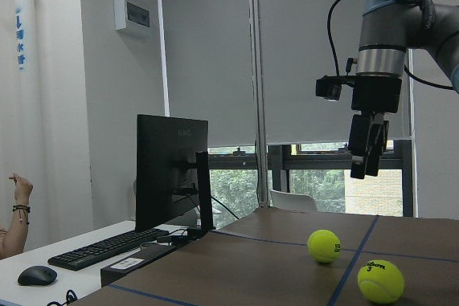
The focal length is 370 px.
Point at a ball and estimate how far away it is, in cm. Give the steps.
Location: (381, 283)
Edges: (358, 281), (403, 281)
Size in the image = 403 - 358 = 45 px
Real size: about 6.7 cm
Distance = focal length * real size / size in the image = 370 * 6.7 / 45 = 55.1 cm
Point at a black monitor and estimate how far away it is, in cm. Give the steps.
Location: (172, 157)
Edges: (174, 117), (174, 218)
Size in the image = 218 - 117 = 101 px
Real size: about 31.5 cm
Distance = focal length * real size / size in the image = 370 * 31.5 / 101 = 115.4 cm
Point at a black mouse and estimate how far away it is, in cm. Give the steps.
Location: (42, 275)
Edges: (19, 275), (56, 275)
Size in the image = 56 - 19 = 37 px
Real size: about 9.9 cm
Distance = focal length * real size / size in the image = 370 * 9.9 / 37 = 99.0 cm
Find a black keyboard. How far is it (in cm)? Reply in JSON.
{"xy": [79, 259], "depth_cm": 116.7}
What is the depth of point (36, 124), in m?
2.357
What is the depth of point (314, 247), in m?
0.787
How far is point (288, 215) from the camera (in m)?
1.249
